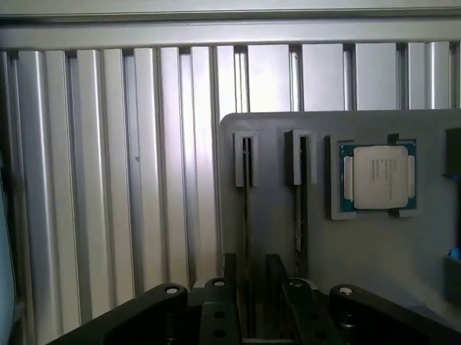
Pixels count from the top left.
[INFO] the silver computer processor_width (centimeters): 3.8
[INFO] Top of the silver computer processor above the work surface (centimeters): 1.8
